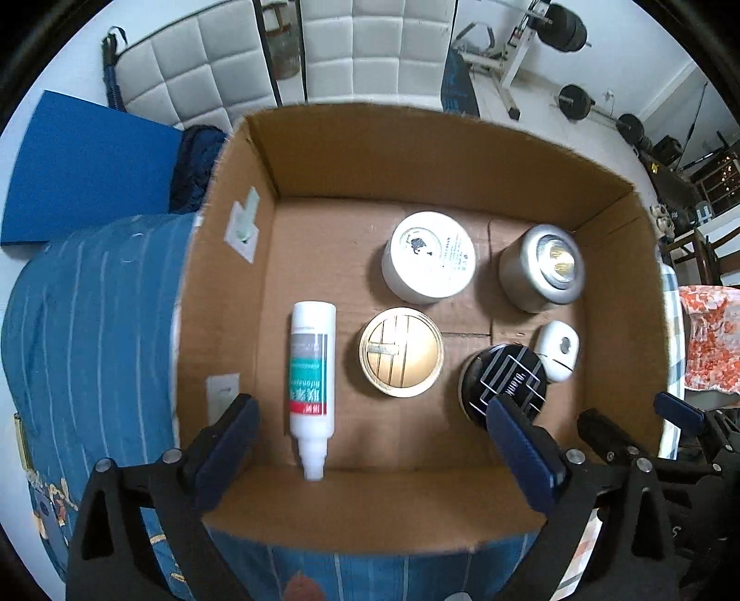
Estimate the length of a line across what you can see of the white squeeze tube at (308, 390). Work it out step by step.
Real size ≈ 3.2 cm
Endpoints: (287, 390), (334, 391)
Size in the image = √((334 − 287)² + (391 − 390)²) = 47 px
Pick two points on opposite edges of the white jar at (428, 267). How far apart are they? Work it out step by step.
Real size ≈ 6.7 cm
Endpoints: (428, 211), (428, 303)
Size in the image = 303 − 211 = 92 px
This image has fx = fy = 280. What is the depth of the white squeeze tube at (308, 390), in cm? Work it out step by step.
Depth = focal length × real size ÷ size in the image = 280 × 3.2 ÷ 47 = 19.1 cm
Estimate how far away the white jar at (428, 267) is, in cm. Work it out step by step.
Depth = focal length × real size ÷ size in the image = 280 × 6.7 ÷ 92 = 20.4 cm
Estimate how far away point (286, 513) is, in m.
0.12
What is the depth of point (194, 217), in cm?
23.0
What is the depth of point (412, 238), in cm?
19.2
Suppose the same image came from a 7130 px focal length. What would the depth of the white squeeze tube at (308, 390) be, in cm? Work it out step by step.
Depth = focal length × real size ÷ size in the image = 7130 × 3.2 ÷ 47 = 485.4 cm
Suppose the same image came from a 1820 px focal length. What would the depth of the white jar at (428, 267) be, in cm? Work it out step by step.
Depth = focal length × real size ÷ size in the image = 1820 × 6.7 ÷ 92 = 132.5 cm
